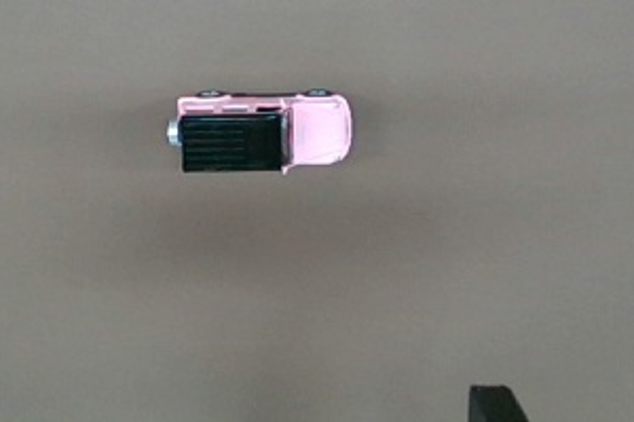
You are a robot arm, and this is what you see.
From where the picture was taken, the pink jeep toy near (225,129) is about five hundred seventy-two millimetres away.
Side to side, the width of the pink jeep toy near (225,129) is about fifty-four millimetres.
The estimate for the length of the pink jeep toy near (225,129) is one hundred thirty-two millimetres.
